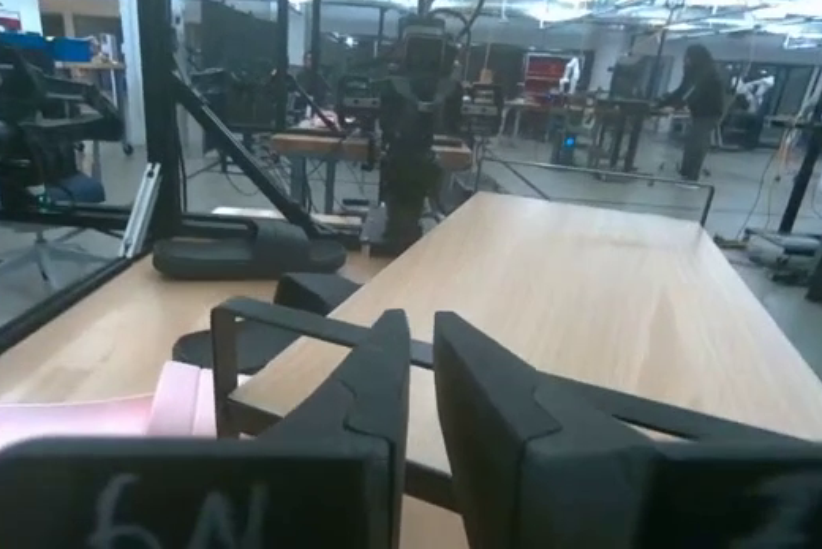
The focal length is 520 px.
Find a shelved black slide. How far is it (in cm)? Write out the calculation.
Location: (267, 255)
Endpoints: (154, 249), (343, 249)
Size in pixels = 343 - 154 = 189 px
Real size ~ 23.3 cm
Distance from the camera = focal length * real size / size in pixels = 520 * 23.3 / 189 = 64.1 cm
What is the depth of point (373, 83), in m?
0.579
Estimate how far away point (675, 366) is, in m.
0.194
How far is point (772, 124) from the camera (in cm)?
387.9
